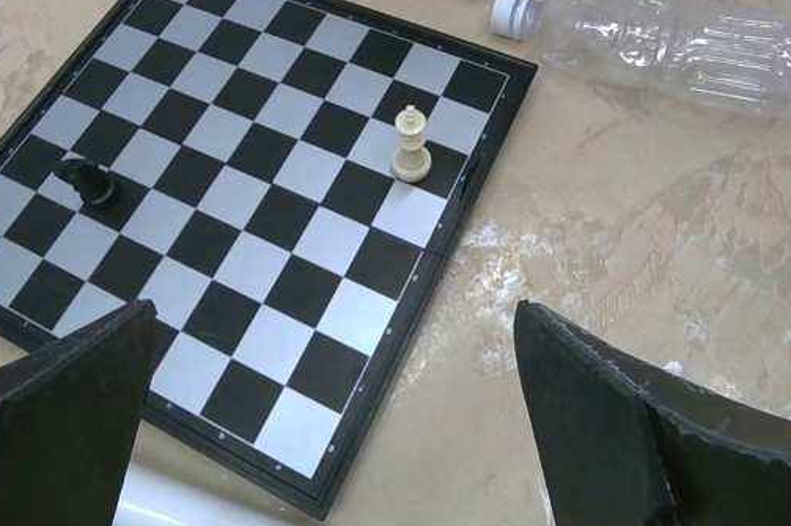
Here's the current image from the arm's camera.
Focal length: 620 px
Looking at this image, which object is closer to the gripper's fingertips: the bottle at [763, 63] or the black-and-white chessboard at [236, 94]?
[A] the bottle
[B] the black-and-white chessboard
B

Which way along the left-right axis of the frame is the cap at [508, 5] from the hand?
[A] right
[B] left
A

Which way in the image, up or down, should the robot move the cap at [508, 5] to put it at the black-and-white chessboard at [236, 94]?
[A] down
[B] up
A

